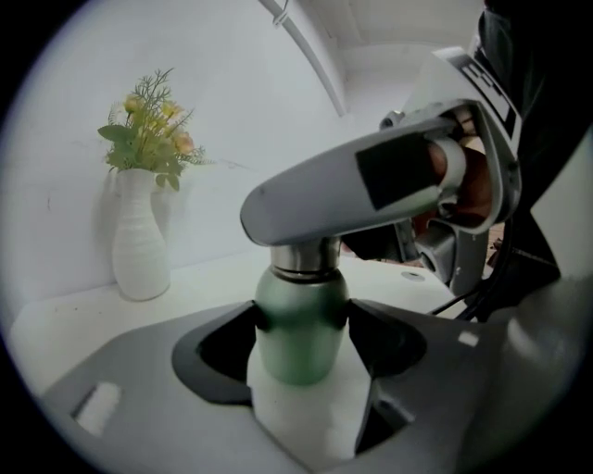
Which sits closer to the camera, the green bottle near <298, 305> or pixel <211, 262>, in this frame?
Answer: green bottle near <298, 305>
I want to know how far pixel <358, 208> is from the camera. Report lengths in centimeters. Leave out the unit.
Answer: 3.7
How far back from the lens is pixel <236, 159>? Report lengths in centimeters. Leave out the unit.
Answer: 39.0
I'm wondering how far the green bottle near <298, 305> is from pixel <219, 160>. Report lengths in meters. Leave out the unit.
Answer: 0.429
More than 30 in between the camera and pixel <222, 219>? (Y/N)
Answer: N
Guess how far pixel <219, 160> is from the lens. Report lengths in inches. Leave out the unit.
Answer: 13.4
